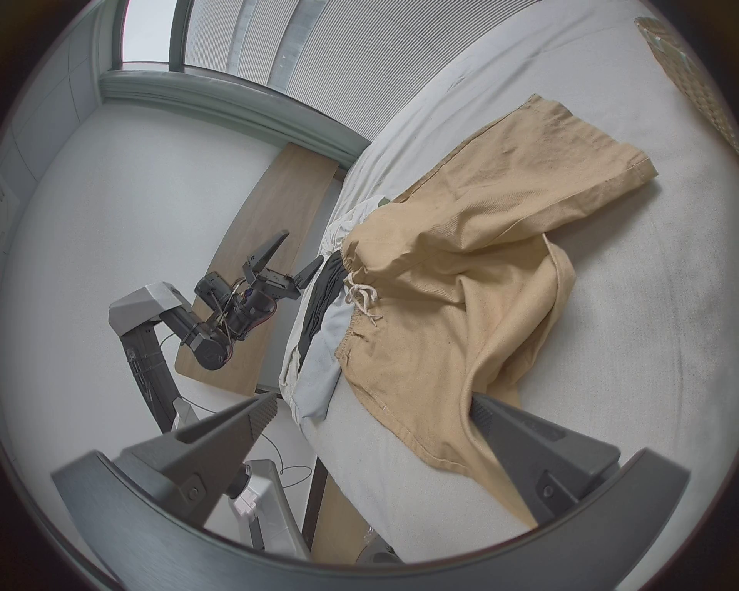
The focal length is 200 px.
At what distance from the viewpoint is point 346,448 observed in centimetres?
27.9

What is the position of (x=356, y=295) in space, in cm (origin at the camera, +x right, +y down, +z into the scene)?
(-2.4, -0.2, 37.7)

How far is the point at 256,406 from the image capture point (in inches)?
2.83

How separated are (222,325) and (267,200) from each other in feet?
3.077

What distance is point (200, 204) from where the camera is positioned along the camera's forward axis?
0.833m

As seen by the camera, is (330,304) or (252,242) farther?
(252,242)

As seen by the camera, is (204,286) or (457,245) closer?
(457,245)

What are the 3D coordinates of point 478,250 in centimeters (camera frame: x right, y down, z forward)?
(10.5, -4.5, 17.6)

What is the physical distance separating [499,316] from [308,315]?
0.520 m

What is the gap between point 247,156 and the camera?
99.9 centimetres

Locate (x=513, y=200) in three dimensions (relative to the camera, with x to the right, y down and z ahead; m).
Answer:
(0.131, -0.087, 0.146)

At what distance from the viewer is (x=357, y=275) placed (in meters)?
0.368

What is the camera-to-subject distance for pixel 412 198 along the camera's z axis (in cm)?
36.5

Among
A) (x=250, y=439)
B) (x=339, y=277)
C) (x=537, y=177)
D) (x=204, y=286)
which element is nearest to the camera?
(x=250, y=439)

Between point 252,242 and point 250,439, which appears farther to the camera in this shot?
point 252,242

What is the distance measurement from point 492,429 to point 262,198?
1.250m

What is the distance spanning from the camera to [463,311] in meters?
0.193

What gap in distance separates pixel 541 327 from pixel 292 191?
1269 millimetres

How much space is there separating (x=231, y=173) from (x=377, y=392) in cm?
139.4

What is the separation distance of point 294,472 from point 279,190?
159.9 centimetres

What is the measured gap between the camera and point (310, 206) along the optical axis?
1.082 meters

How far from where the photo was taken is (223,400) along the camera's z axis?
72.7 cm

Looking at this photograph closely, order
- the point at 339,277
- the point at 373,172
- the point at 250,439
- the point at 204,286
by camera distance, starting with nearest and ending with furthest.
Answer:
the point at 250,439, the point at 204,286, the point at 339,277, the point at 373,172
